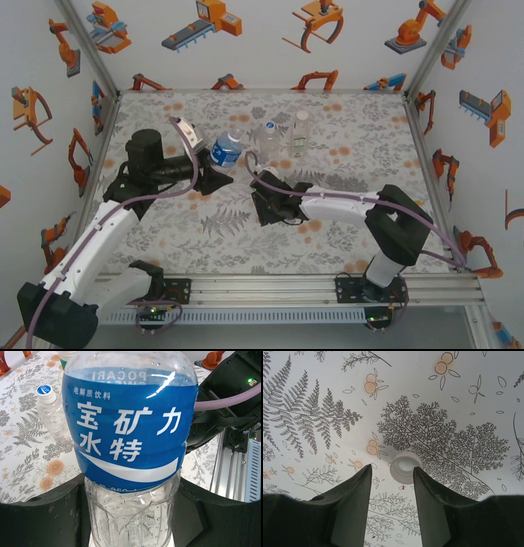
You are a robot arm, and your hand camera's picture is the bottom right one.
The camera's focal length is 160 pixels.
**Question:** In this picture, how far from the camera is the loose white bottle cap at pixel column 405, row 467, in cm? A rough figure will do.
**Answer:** 16 centimeters from the camera.

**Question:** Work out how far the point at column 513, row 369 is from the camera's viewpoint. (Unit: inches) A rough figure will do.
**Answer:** The point at column 513, row 369 sits about 5 inches away.

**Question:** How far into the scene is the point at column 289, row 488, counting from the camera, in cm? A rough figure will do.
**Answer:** It's about 20 centimeters away.

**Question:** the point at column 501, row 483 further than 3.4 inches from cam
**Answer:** yep

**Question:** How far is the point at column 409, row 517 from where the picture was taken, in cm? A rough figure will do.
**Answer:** 19 centimeters from the camera.

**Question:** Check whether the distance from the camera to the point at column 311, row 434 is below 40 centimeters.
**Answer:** yep

